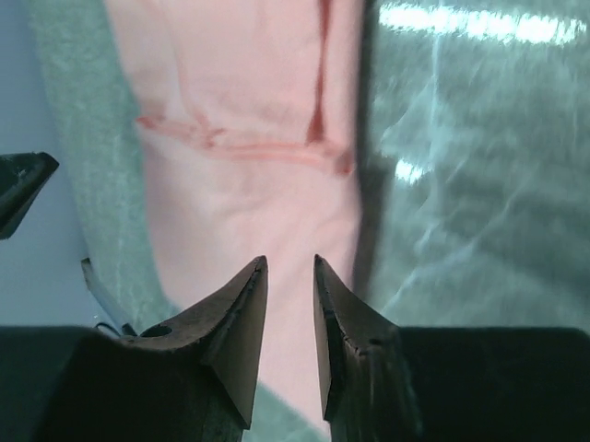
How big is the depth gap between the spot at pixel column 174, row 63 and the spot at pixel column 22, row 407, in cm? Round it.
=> 22 cm
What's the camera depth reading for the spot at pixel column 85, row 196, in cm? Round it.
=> 56 cm
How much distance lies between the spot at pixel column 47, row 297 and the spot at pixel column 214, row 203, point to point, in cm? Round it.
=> 64 cm
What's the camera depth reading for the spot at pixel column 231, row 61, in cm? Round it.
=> 21 cm
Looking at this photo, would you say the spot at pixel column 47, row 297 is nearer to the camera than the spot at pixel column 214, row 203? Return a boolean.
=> false
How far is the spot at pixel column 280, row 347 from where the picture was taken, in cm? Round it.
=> 26 cm
